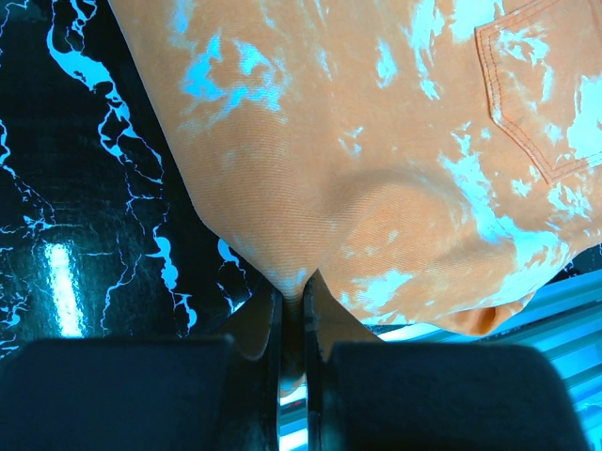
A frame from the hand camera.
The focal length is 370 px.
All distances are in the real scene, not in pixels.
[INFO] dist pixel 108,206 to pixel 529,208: 10.1 in
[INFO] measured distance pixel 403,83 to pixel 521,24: 4.5 in
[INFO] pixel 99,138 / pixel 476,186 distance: 8.6 in
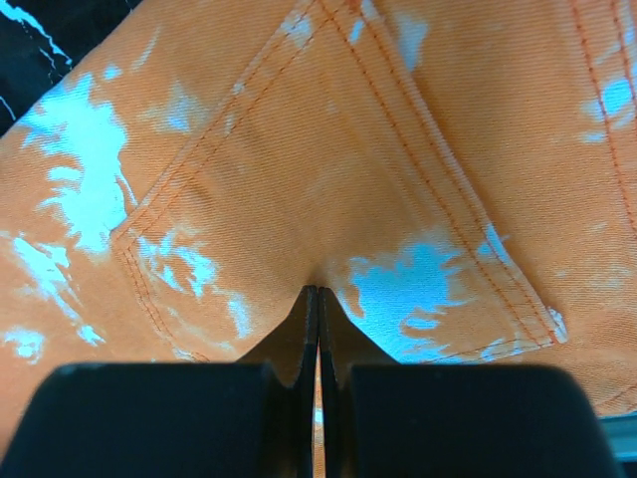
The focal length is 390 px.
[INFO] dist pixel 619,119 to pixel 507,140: 1.1 in
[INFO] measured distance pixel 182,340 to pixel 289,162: 4.3 in
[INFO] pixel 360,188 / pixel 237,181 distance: 1.6 in
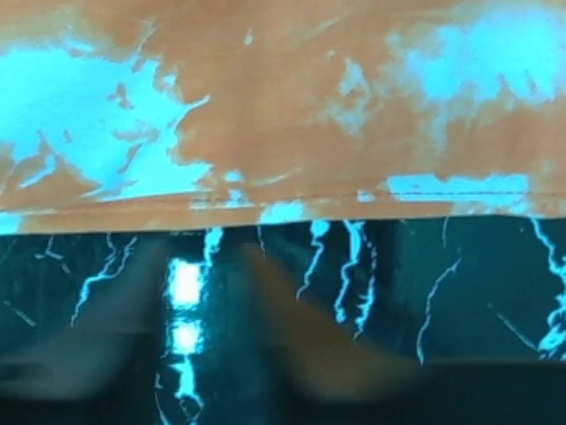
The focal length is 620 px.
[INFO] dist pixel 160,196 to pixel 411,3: 4.2 in
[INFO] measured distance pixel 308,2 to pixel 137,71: 2.4 in
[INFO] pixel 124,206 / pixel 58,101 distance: 1.7 in
